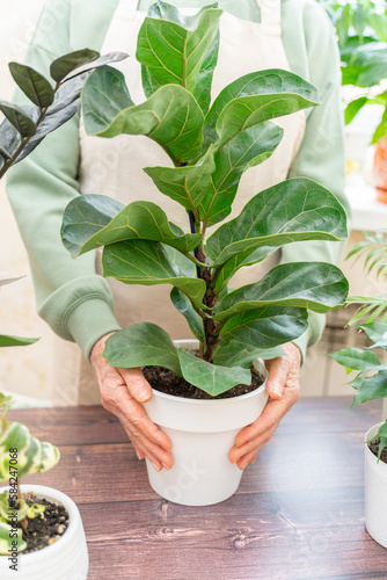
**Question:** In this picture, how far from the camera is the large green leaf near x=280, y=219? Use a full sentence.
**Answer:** The z-distance from the camera to the large green leaf near x=280, y=219 is 1.07 m.

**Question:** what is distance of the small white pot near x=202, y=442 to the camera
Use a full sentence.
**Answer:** Looking through the camera, the small white pot near x=202, y=442 is about 1.14 m away.

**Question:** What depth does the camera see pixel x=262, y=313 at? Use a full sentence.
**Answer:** The camera sees pixel x=262, y=313 at a depth of 1.14 m.

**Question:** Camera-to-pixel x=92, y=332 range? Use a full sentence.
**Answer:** By my estimate, pixel x=92, y=332 is 1.27 m from the camera.

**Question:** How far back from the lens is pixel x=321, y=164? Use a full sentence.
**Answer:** From the lens, pixel x=321, y=164 is about 1.51 m away.

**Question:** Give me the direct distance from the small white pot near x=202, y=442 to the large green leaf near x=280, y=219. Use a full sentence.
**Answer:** In the real scene, the small white pot near x=202, y=442 and the large green leaf near x=280, y=219 are separated by 0.30 m, point to point.

